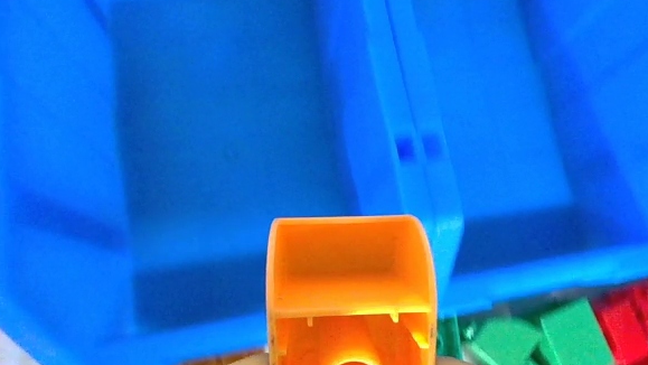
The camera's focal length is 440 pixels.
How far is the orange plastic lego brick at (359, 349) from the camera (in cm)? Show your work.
Real size ≈ 2.9 cm
Endpoints: (270, 349), (434, 349)
Apparent size = 434 − 270 = 164 px
Depth = focal length × real size / apparent size = 440 × 2.9 / 164 = 7.8 cm
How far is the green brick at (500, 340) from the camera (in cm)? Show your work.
Real size ≈ 3.0 cm
Endpoints: (481, 328), (527, 358)
Apparent size = √((527 − 481)² + (358 − 328)²) = 55 px
Depth = focal length × real size / apparent size = 440 × 3.0 / 55 = 24.0 cm
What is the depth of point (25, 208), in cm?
15.3
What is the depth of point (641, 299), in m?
0.265
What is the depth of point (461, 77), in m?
0.298
